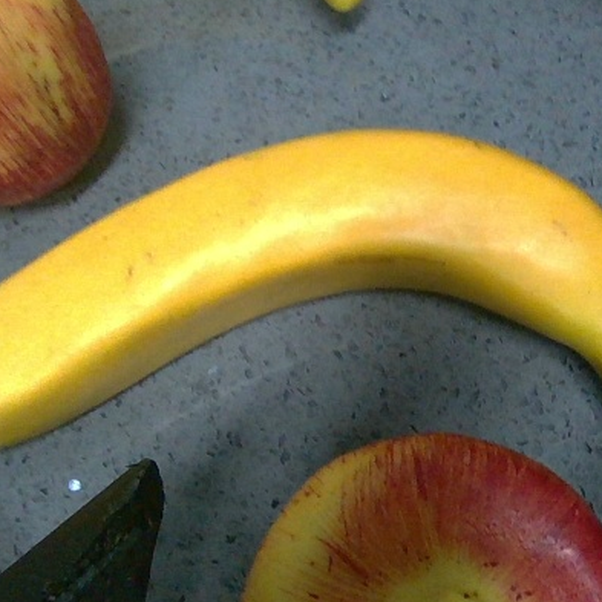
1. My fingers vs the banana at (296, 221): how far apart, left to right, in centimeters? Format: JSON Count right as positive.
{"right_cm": -2.2}
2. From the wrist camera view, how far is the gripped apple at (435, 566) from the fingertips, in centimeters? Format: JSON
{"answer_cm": 2.1}
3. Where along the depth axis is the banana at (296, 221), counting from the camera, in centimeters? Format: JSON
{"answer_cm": 14.2}
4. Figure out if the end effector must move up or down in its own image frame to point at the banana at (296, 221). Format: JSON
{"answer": "up"}
